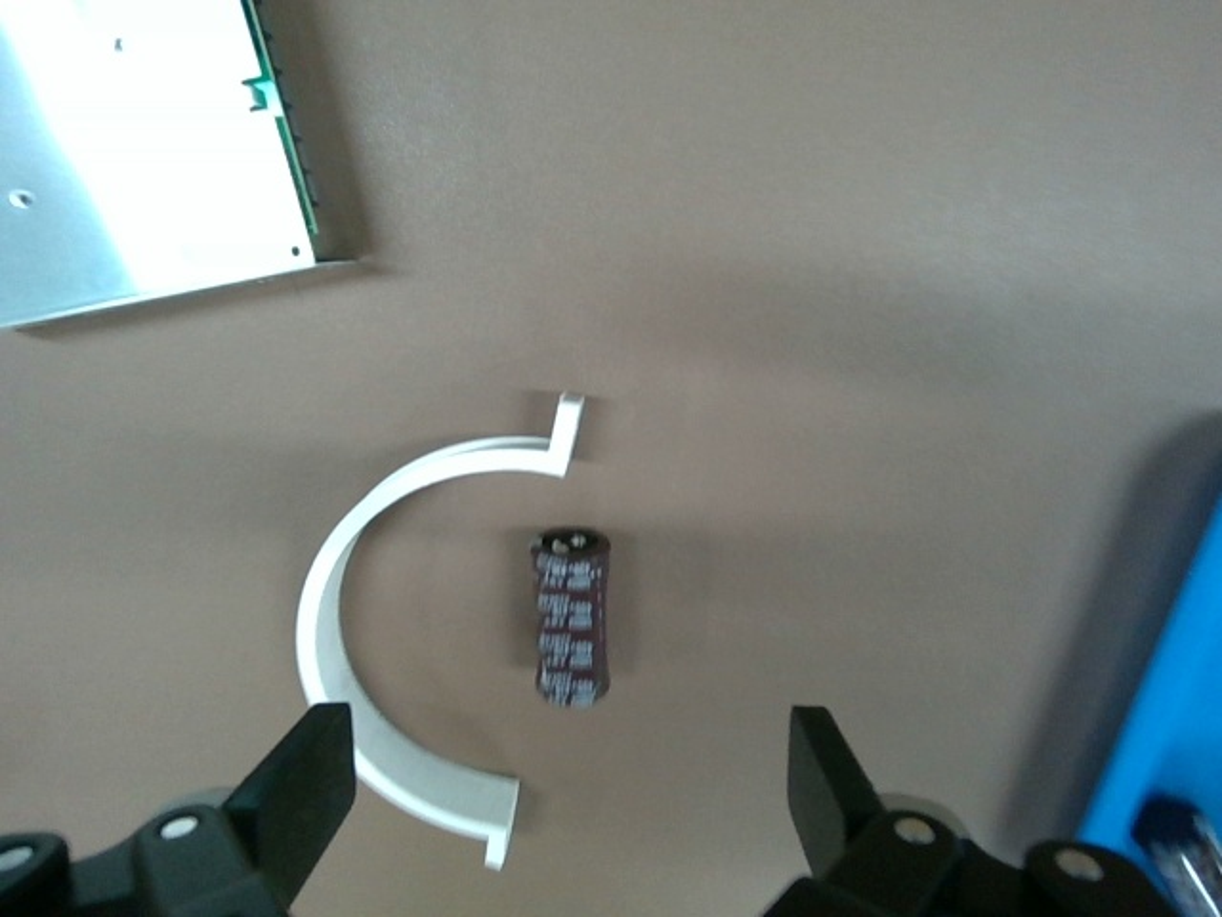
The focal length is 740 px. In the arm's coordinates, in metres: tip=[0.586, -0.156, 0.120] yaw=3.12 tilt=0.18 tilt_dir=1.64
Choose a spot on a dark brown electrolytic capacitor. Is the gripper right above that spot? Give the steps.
Dark brown electrolytic capacitor: pixel (569, 558)
Spot straight below the gripper: (582, 568)
Gap right in the image: about -0.004 m
Gap up in the image: about 0.003 m
Image right, in the arm's axes = (cos(yaw), sin(yaw)) = (cos(3.12), sin(3.12)) = (-1.000, 0.022)
Image up, in the arm's axes = (-sin(yaw), cos(yaw)) = (-0.022, -1.000)
Move = gap right * image right + gap up * image up = -0.004 * (-1.000, 0.022) + 0.003 * (-0.022, -1.000) = (0.004, -0.003) m
Goal = tip + move = (0.586, -0.156) + (0.004, -0.003) = (0.590, -0.159) m
Length of the move = sqrt(0.004^2 + (-0.003)^2) = 0.005 m
Lined up (within 0.02 m)? 0.005 < 0.02, so yes
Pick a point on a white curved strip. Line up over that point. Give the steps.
White curved strip: pixel (464, 801)
Spot straight below the gripper: (582, 568)
Gap right in the image: about -0.053 m
Gap up in the image: about -0.109 m
Image right, in the arm's axes = (cos(yaw), sin(yaw)) = (cos(3.12), sin(3.12)) = (-1.000, 0.022)
Image up, in the arm's axes = (-sin(yaw), cos(yaw)) = (-0.022, -1.000)
Move = gap right * image right + gap up * image up = -0.053 * (-1.000, 0.022) + (-0.109) * (-0.022, -1.000) = (0.055, 0.108) m
Goal = tip + move = (0.586, -0.156) + (0.055, 0.108) = (0.641, -0.048) m
Length of the move = sqrt(0.055^2 + 0.108^2) = 0.121 m
Already lined up (within 0.02 m)? 0.121 >= 0.02, so no
